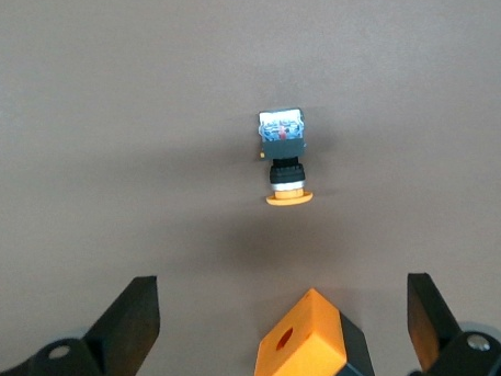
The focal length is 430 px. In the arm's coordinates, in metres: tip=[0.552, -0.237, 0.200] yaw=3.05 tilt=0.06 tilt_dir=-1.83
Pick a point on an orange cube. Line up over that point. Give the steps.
Orange cube: at (308, 345)
Spot straight below the gripper: (293, 188)
Gap right in the picture ≈ 0.010 m
Gap up in the picture ≈ -0.107 m
Picture right, in the arm's axes = (cos(yaw), sin(yaw)) = (cos(3.05), sin(3.05)) = (-0.996, 0.091)
Picture up, in the arm's axes = (-sin(yaw), cos(yaw)) = (-0.091, -0.996)
Move = gap right × picture right + gap up × picture up = 0.010 × (-0.996, 0.091) + (-0.107) × (-0.091, -0.996) = (0.000, 0.107) m
Goal = tip + move = (0.552, -0.237) + (0.000, 0.107) = (0.552, -0.130) m
Distance to move = √(0.000² + 0.107²) = 0.107 m
Lined up before the move (within 0.02 m)? 0.107 ≥ 0.02, so no
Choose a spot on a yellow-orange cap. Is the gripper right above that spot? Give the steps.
Yellow-orange cap: at (288, 197)
Spot straight below the gripper: (293, 188)
Gap right in the picture ≈ -0.004 m
Gap up in the picture ≈ -0.008 m
Picture right, in the arm's axes = (cos(yaw), sin(yaw)) = (cos(3.05), sin(3.05)) = (-0.996, 0.091)
Picture up, in the arm's axes = (-sin(yaw), cos(yaw)) = (-0.091, -0.996)
Move = gap right × picture right + gap up × picture up = -0.004 × (-0.996, 0.091) + (-0.008) × (-0.091, -0.996) = (0.005, 0.008) m
Goal = tip + move = (0.552, -0.237) + (0.005, 0.008) = (0.557, -0.229) m
Distance to move = √(0.005² + 0.008²) = 0.009 m
Lined up (within 0.02 m)? 0.009 < 0.02, so yes
